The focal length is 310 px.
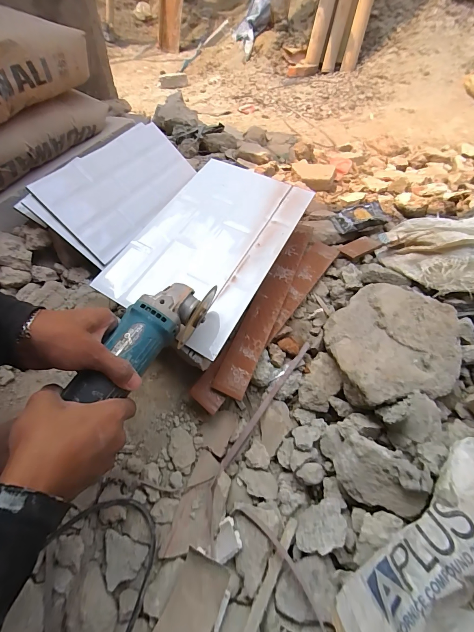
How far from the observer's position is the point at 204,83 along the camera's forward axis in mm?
1532

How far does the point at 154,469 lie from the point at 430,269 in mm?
533

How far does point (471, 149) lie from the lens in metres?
1.061

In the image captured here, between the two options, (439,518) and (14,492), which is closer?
(14,492)

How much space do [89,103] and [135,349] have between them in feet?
2.346

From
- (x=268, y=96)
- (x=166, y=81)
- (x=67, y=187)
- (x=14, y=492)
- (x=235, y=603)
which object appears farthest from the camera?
(x=166, y=81)

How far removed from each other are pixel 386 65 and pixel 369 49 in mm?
322

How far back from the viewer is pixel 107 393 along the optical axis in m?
0.343

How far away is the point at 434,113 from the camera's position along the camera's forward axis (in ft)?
3.936

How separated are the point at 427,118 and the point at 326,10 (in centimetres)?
96.6

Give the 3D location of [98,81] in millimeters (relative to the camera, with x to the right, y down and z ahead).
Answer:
(-523, -888, 948)

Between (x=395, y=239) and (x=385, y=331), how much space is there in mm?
196

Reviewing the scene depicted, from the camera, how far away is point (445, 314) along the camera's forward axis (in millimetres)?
474

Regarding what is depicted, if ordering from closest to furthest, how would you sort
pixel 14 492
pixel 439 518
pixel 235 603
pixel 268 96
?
1. pixel 14 492
2. pixel 439 518
3. pixel 235 603
4. pixel 268 96

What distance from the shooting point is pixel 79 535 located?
0.462m

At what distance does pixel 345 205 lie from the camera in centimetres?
77.1

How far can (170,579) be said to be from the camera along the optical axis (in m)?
0.434

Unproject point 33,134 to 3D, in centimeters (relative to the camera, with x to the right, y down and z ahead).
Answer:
(-43.1, -38.5, 53.6)

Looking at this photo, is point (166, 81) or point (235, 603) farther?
point (166, 81)

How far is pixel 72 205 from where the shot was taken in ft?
1.758

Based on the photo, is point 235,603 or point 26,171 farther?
point 26,171

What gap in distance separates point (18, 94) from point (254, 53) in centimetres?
161.7

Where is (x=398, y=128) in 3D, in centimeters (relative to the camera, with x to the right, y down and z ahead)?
(63.0, -76.1, 116.0)
